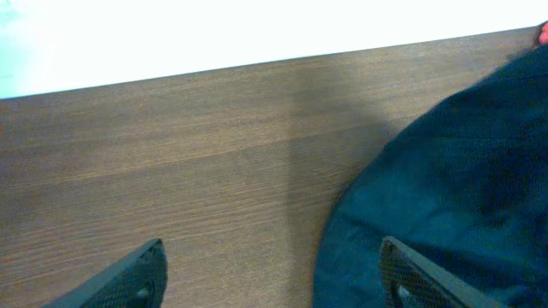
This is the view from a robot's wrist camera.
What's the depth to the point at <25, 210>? 33.1 cm
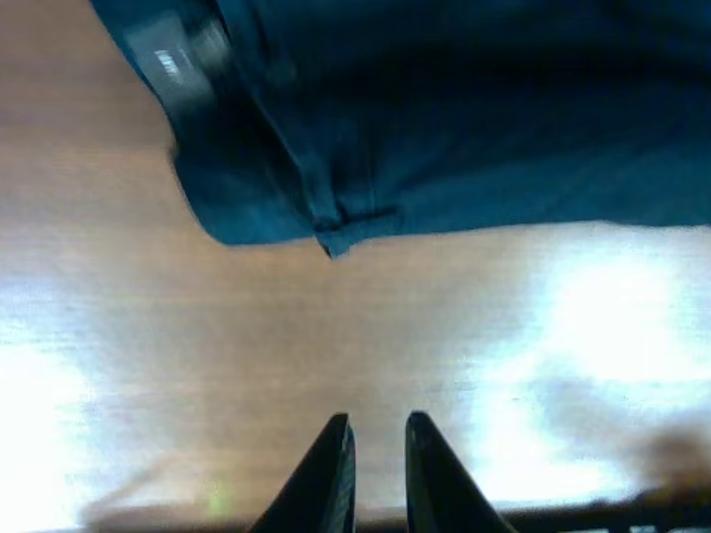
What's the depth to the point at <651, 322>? 35.8 cm
